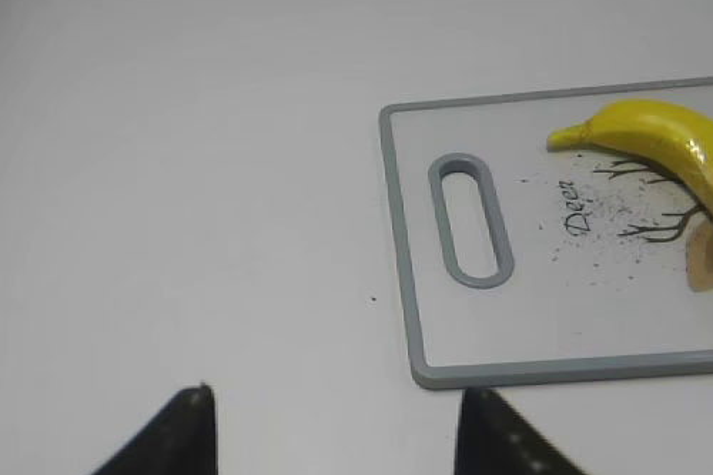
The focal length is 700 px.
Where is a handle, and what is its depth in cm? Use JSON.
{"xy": [451, 164], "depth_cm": 46.9}
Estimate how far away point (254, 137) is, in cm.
50.7
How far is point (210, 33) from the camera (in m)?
0.593
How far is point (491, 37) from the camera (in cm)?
56.0
